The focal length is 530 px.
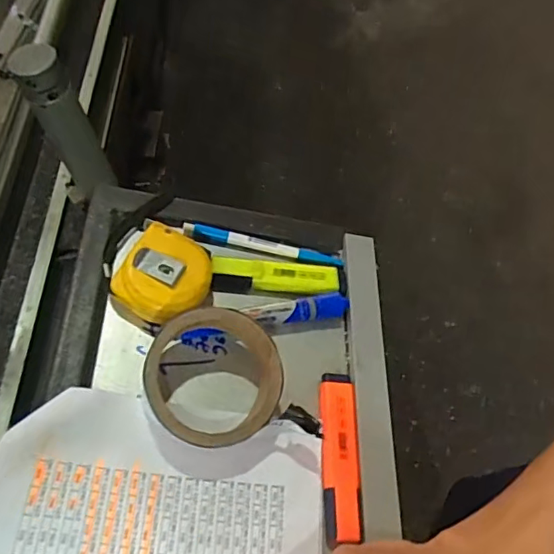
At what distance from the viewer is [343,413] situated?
0.390 m

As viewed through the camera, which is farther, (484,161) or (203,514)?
(484,161)

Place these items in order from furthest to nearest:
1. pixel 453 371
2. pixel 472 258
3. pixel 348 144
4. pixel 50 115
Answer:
1. pixel 348 144
2. pixel 472 258
3. pixel 453 371
4. pixel 50 115

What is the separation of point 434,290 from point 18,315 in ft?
3.516

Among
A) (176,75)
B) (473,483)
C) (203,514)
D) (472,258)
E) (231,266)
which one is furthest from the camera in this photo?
(176,75)

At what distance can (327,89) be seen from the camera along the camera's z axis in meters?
1.945

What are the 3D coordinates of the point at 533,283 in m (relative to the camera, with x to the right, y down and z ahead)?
(0.734, 0.018, 1.519)

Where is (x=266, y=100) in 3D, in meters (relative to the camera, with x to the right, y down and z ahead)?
(-0.039, -0.654, 1.972)

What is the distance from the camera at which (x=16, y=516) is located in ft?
0.989

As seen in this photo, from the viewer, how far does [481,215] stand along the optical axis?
1.656 meters

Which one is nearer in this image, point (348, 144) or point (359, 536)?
point (359, 536)

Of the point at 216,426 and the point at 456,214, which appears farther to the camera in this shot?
the point at 456,214

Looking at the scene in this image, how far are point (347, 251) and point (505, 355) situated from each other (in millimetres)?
1108

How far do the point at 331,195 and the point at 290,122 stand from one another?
0.466 metres

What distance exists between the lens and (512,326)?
4.772 ft

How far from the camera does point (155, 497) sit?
13.41 inches

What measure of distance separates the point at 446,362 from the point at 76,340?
1.196 m

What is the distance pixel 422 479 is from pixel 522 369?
1.314 feet

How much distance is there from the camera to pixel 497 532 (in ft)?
1.083

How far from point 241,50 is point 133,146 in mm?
567

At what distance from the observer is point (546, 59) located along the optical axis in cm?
158.5

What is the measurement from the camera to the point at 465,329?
1443 mm

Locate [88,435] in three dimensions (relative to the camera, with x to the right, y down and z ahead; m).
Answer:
(-0.119, 0.101, 0.337)
